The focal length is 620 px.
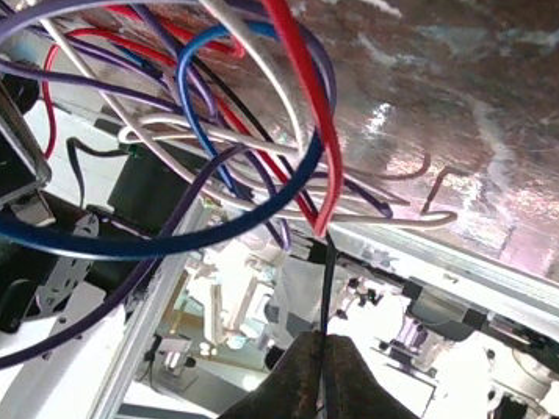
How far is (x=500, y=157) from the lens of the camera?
0.105m

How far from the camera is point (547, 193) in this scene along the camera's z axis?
113 mm

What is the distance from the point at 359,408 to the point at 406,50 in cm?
5.1

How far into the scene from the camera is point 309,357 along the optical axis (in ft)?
0.390

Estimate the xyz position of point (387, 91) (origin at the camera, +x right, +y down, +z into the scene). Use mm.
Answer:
(17, -19, 99)

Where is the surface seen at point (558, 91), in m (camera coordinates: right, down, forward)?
(0.032, -0.013, 0.069)

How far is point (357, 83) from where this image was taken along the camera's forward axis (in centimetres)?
10.3

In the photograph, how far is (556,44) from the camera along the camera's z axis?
0.059m

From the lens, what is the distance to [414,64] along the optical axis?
8.3cm

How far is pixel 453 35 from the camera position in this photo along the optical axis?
2.69 inches

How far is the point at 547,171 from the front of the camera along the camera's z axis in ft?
0.324

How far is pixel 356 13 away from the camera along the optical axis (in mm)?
75

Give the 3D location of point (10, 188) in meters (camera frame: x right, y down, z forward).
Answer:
(-0.067, -0.005, 0.159)
